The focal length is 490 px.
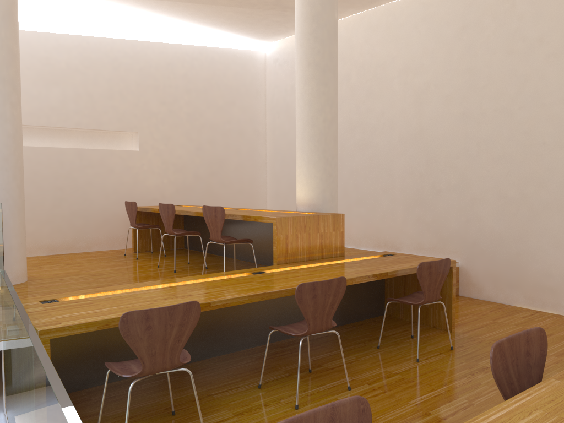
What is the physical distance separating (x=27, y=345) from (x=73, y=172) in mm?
5292

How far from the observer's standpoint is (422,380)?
10.1 feet

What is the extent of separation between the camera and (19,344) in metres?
1.81

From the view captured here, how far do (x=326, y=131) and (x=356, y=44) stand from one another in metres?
2.38

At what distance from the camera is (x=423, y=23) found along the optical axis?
5709 millimetres

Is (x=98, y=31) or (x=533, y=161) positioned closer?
(x=533, y=161)

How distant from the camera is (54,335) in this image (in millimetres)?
2187

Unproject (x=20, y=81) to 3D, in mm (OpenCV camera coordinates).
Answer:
(-2374, -1181, 4427)

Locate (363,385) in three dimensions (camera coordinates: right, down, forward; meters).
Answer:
(0.50, 1.07, 3.01)

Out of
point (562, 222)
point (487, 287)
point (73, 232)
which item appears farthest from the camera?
point (73, 232)

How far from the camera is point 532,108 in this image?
187 inches

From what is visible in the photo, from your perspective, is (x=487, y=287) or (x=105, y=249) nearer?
(x=487, y=287)

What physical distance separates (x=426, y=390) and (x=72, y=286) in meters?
3.02

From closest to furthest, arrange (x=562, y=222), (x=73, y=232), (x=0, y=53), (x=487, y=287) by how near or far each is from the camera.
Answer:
(x=0, y=53) < (x=562, y=222) < (x=487, y=287) < (x=73, y=232)

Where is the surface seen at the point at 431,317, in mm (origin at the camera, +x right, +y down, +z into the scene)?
(1296, 919, 4235)

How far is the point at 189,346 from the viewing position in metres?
3.40

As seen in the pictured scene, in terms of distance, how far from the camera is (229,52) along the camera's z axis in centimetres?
778

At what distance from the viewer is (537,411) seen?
1.34 meters

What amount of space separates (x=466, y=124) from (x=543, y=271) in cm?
171

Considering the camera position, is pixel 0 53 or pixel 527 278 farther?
pixel 527 278

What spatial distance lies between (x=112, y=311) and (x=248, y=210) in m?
2.69

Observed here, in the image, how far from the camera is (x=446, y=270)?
3.58 m

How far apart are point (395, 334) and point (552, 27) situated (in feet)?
10.6
